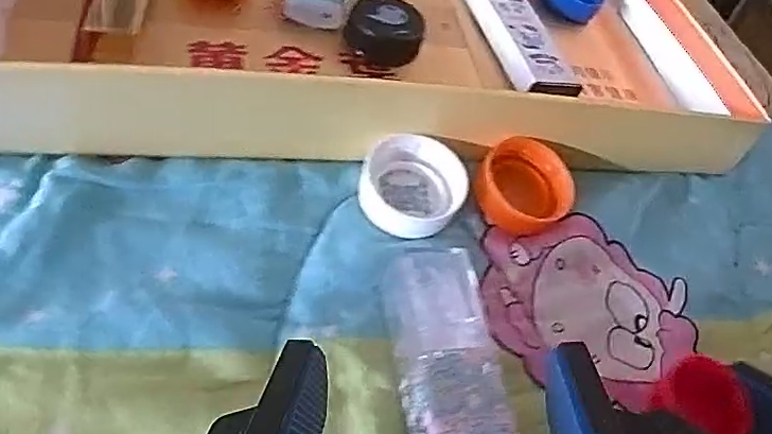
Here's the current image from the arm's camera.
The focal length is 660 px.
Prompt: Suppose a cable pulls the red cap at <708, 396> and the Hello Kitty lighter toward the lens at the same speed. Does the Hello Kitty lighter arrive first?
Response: no

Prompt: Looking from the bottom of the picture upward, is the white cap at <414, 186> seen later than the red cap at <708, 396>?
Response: yes

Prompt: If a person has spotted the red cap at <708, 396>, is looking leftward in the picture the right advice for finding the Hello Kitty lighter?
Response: yes

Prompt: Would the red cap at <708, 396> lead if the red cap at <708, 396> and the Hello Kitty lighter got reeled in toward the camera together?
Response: yes

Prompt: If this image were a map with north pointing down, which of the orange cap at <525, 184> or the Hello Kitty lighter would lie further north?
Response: the orange cap

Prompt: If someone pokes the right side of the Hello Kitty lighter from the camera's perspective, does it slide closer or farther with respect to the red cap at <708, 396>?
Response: farther

